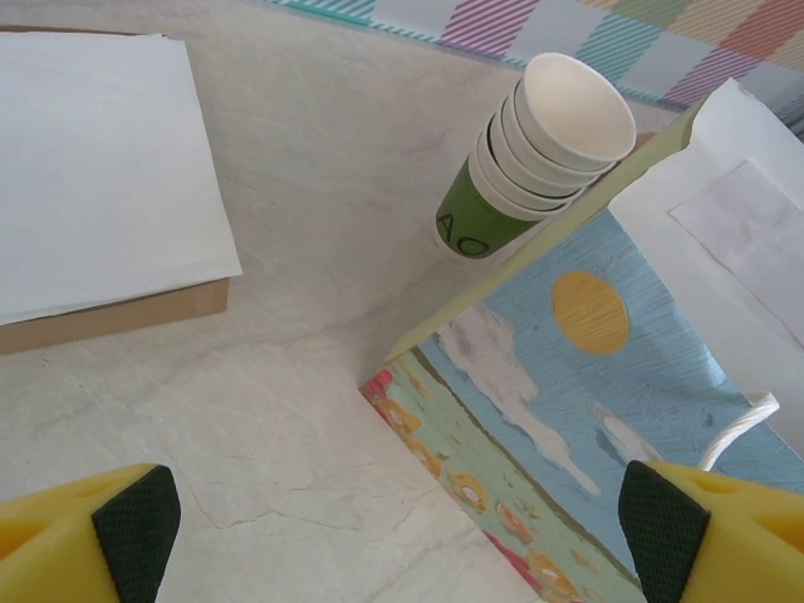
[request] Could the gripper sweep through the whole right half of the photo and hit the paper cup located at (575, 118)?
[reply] yes
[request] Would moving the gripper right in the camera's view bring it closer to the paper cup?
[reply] yes
